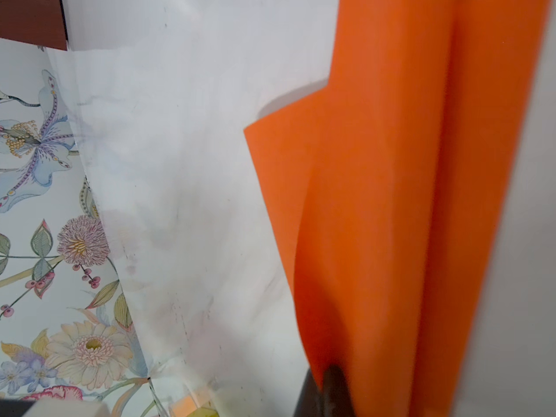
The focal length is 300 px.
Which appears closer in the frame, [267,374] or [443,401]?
[443,401]

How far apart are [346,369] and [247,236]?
6.1 cm

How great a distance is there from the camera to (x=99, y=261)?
0.614 metres

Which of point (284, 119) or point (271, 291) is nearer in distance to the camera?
point (284, 119)

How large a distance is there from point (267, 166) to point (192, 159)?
2.52 inches

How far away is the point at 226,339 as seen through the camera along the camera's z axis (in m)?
0.171

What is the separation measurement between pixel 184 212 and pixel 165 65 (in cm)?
7.0

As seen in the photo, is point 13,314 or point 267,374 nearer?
point 267,374

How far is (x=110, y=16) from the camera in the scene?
0.199 m

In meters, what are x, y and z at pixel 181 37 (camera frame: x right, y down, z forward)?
(-0.037, -0.063, 0.124)

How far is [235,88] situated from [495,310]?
0.302 feet

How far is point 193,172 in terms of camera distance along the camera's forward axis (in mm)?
148

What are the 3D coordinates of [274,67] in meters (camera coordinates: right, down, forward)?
(0.000, -0.036, 0.081)

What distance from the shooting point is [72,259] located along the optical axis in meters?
0.593

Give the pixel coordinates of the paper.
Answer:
(389, 194)

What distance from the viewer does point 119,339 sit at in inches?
24.32

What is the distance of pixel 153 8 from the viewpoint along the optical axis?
14.0cm

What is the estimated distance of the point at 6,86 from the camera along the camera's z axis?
57.1cm
